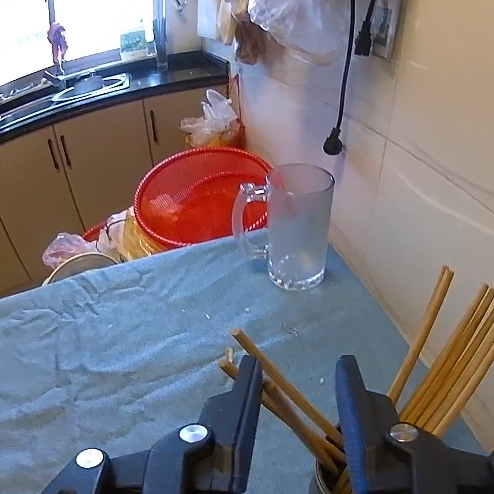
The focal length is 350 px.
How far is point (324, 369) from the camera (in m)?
0.383
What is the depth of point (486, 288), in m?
0.201
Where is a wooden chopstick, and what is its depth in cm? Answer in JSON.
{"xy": [439, 293], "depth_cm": 21.7}
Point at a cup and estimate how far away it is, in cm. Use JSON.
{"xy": [303, 195], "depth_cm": 37.7}
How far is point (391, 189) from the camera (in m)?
0.542
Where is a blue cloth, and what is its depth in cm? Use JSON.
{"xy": [104, 357], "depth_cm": 36.6}
